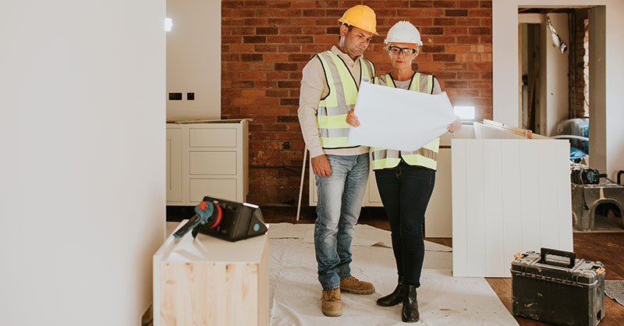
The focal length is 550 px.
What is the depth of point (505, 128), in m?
3.470
